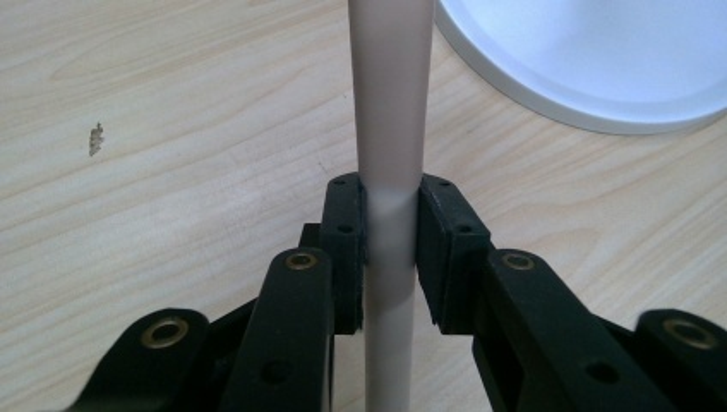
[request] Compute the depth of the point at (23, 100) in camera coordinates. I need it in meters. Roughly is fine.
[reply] about 0.17 meters
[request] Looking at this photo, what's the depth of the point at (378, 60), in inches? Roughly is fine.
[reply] about 3 inches
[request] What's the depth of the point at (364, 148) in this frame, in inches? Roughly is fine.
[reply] about 4 inches
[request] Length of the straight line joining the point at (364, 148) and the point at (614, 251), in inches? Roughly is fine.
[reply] about 6 inches
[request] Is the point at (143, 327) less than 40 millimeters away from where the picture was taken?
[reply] no
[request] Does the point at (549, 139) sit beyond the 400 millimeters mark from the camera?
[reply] no
